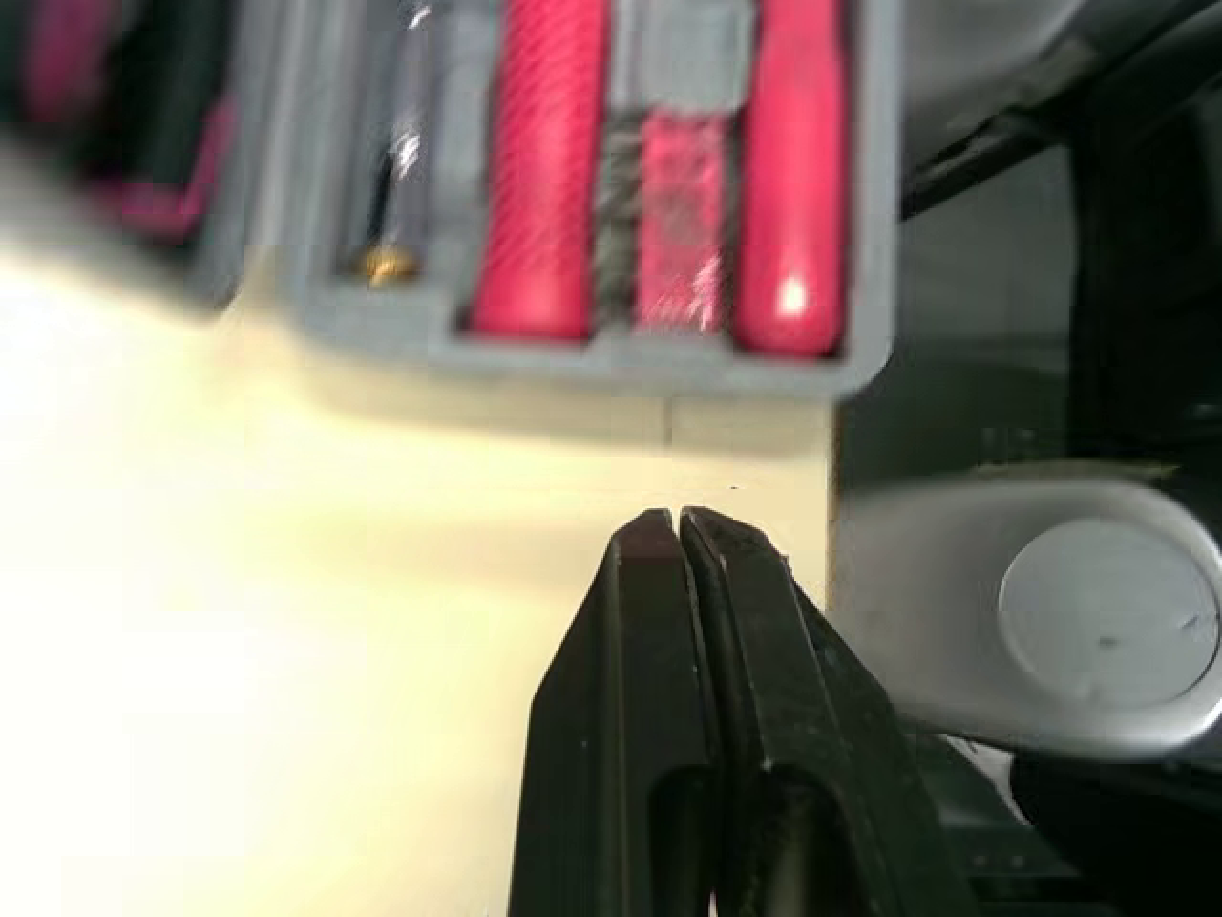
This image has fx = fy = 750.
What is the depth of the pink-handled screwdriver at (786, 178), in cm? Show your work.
Physical size ≈ 2.2 cm
Edges: (745, 177), (846, 180)
Size in the image = √((846 − 745)² + (180 − 177)²) = 101 px
Distance from the camera = focal length × physical size / size in the image = 750 × 2.2 / 101 = 16.3 cm
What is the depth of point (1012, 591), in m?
0.27
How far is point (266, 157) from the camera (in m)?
0.14
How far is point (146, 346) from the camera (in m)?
0.15
